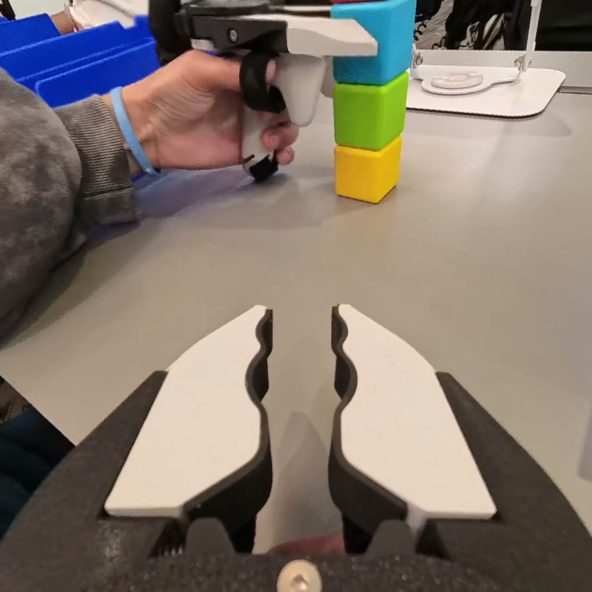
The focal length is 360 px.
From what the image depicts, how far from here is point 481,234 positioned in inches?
10.35

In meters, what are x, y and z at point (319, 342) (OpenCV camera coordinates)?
(0.014, 0.029, 0.207)

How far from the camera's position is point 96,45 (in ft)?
1.746

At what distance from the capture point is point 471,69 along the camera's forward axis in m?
0.535

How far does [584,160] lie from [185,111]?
1.110ft

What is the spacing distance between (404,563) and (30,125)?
0.320 metres

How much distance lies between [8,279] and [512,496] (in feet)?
0.959

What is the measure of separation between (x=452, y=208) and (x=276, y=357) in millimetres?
194

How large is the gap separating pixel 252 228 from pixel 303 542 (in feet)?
0.780

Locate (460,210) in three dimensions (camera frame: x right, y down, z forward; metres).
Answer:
(0.130, -0.064, 0.290)

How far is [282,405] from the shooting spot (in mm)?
178

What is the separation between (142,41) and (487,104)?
1.581 ft

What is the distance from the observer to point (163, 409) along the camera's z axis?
8.0 cm

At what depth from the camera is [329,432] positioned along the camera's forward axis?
16.5 cm

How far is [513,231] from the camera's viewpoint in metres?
0.261

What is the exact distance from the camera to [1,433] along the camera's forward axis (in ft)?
1.109

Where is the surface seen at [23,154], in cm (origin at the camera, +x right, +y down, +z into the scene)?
(-17.6, -8.8, 24.9)

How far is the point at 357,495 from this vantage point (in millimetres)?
65
